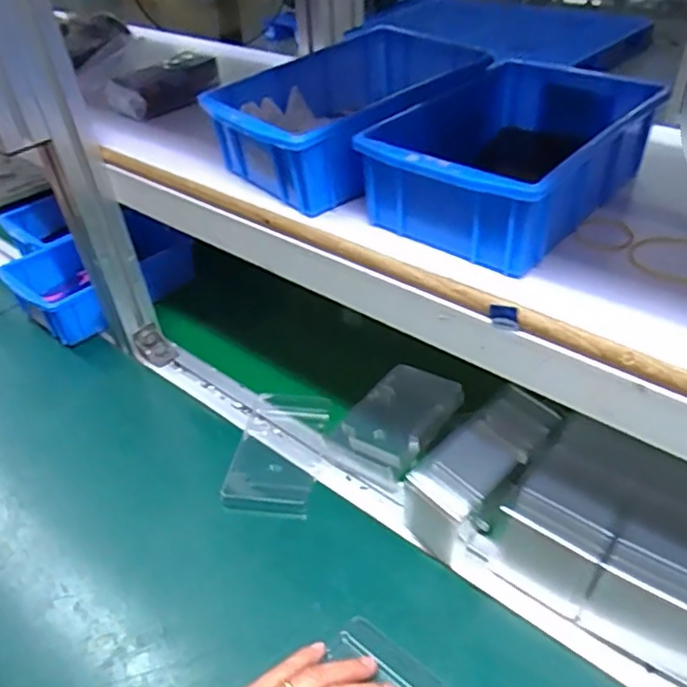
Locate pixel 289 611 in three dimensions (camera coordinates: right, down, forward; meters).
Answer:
(-0.041, 0.200, 0.458)

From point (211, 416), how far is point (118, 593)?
183 mm

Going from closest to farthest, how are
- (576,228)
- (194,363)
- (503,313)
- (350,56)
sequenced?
(503,313) < (576,228) < (350,56) < (194,363)

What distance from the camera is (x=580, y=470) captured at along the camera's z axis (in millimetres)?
447

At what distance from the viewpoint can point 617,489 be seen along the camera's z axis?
43.3 cm

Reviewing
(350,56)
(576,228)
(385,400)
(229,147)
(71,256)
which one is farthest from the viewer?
(71,256)

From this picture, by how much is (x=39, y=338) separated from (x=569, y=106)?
619mm

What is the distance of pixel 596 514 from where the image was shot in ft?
1.392

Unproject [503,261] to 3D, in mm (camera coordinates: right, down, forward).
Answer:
(97, -49, 370)

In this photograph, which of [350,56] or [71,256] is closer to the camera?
[350,56]

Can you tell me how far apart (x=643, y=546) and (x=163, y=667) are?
0.342 m

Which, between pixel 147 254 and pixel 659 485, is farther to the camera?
pixel 147 254

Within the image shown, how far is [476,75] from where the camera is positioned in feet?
1.537

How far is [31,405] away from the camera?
643mm

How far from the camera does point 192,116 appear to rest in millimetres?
650

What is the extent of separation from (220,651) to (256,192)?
0.350 m

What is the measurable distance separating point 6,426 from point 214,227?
311mm

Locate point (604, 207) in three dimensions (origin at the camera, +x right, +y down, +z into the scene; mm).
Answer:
(184, -96, 434)

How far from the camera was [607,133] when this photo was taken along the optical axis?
0.376m

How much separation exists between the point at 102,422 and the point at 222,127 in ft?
1.074

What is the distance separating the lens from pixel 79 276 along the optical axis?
0.790 metres

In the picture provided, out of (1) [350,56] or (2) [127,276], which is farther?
(2) [127,276]

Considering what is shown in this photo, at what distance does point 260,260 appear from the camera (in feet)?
1.635
